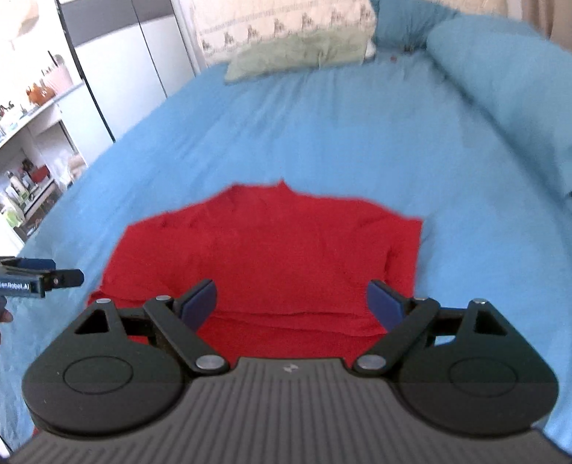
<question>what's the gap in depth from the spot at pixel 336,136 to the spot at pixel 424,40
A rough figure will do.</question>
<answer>Around 0.35 meters deeper.</answer>
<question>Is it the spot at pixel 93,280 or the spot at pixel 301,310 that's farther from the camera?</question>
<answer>That would be the spot at pixel 93,280.</answer>
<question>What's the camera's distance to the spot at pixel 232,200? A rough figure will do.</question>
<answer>Roughly 0.40 meters from the viewpoint.</answer>
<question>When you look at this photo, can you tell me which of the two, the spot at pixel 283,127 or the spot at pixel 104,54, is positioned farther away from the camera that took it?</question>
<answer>My answer is the spot at pixel 104,54.</answer>
